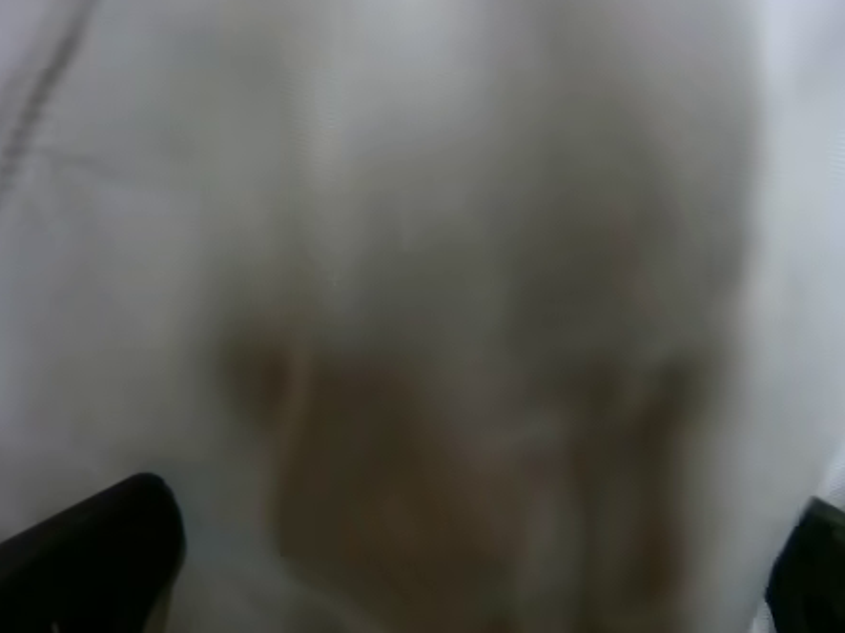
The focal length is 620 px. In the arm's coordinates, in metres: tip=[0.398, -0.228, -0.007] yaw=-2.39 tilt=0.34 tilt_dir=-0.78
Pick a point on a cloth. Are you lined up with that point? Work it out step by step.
Cloth: at (521, 254)
Going straight down, the gripper lands at: (460, 500)
Error right in the image ≈ 0.009 m
Error up in the image ≈ 0.040 m
Image right, in the arm's axes = (cos(yaw), sin(yaw)) = (cos(-2.39), sin(-2.39)) = (-0.731, -0.683)
Image up, in the arm's axes = (-sin(yaw), cos(yaw)) = (0.683, -0.731)
Move = error right × image right + error up × image up = 0.009 × (-0.731, -0.683) + 0.040 × (0.683, -0.731) = (0.021, -0.035) m
New position = tip + move = (0.398, -0.228) + (0.021, -0.035) = (0.419, -0.263) m
Distance to move = √(0.021² + (-0.035)²) = 0.041 m
Lined up (within 0.02 m)? 0.041 ≥ 0.02, so no
